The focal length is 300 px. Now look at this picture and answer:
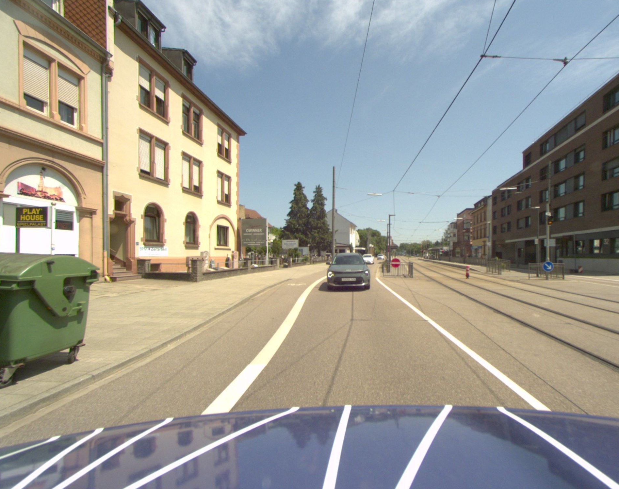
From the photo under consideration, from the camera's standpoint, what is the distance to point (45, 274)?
153 inches

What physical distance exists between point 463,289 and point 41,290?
1359 cm

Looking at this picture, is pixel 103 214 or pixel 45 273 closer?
pixel 45 273

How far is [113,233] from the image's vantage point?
49.6 ft

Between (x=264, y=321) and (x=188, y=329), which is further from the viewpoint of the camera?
(x=264, y=321)

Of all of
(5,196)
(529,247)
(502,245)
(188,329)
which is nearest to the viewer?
(188,329)

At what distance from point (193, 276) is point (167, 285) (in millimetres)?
1128

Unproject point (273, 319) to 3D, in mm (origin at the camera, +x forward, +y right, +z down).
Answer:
(7794, -867, 1940)

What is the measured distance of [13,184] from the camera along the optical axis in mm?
10812

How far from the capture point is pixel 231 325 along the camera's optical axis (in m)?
7.35

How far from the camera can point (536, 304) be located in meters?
8.68

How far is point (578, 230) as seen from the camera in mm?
28149

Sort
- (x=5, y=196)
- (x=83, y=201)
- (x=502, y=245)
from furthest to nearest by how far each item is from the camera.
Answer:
(x=502, y=245), (x=83, y=201), (x=5, y=196)

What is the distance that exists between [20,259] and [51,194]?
7.91 feet

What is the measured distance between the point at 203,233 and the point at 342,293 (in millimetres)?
11841

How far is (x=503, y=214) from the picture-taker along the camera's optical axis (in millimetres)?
50675

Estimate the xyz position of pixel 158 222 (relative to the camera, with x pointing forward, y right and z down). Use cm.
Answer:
(1684, -765, -111)

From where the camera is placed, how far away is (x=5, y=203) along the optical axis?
416 inches

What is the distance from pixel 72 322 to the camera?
4232 millimetres

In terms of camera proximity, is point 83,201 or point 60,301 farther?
point 83,201

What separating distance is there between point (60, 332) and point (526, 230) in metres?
51.2

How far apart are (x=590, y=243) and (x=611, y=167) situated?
24.2 feet

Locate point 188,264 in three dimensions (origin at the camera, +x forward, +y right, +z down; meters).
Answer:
(15.49, -5.76, 1.03)
